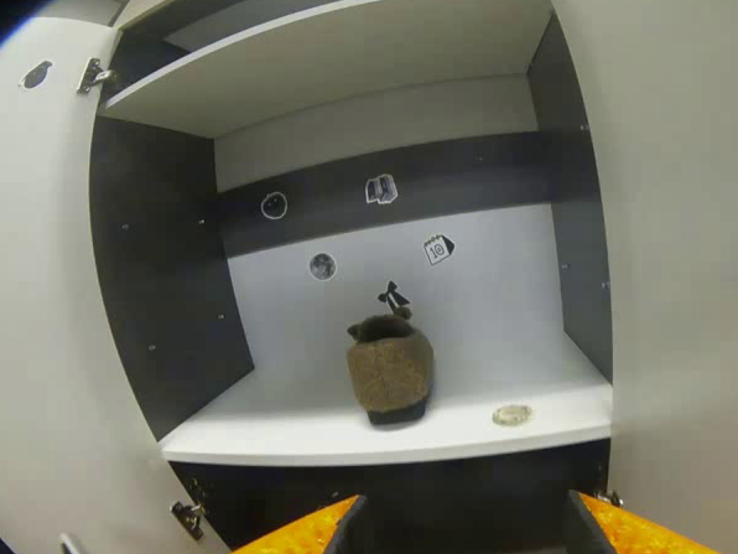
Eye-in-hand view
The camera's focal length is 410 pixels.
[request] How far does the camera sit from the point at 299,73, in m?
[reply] 0.435 meters
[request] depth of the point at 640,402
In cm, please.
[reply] 21.1 centimeters
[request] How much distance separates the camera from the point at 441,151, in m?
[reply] 0.526 meters
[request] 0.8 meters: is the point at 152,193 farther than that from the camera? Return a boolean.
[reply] False
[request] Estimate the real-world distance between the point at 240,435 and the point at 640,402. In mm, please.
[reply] 367 millimeters
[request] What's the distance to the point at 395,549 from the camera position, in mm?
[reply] 342 millimeters
